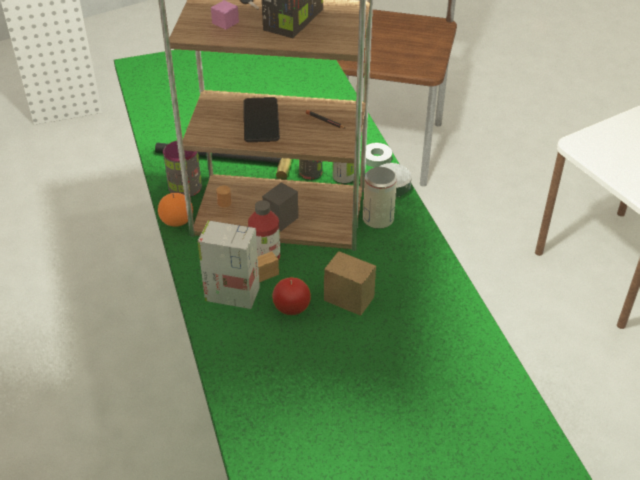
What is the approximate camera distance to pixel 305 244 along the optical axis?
1.869 meters

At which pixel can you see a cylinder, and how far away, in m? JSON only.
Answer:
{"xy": [224, 196], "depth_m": 1.917}

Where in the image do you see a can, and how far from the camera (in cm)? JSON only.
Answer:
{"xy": [379, 197], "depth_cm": 184.2}

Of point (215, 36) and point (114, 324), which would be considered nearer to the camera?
point (215, 36)

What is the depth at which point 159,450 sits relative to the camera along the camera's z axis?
2454mm

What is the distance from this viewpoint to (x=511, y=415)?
155.8 centimetres

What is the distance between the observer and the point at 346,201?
195.2cm

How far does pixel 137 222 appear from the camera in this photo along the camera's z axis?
3131 millimetres

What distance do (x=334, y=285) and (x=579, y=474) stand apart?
0.551 m

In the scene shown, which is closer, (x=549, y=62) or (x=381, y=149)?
(x=381, y=149)

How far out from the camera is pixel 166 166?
1934 mm

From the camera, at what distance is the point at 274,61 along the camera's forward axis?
2386mm

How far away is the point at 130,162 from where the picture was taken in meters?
3.376

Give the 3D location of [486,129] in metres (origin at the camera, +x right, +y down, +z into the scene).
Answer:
(0.655, -0.435, 3.528)

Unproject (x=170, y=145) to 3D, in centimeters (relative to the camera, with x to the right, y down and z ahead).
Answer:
(-32.3, -20.4, 193.8)

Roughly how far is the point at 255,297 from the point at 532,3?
3012mm

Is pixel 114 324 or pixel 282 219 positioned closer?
pixel 282 219

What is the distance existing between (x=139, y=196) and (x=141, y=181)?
8.5 cm

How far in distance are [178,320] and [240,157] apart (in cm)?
90.2
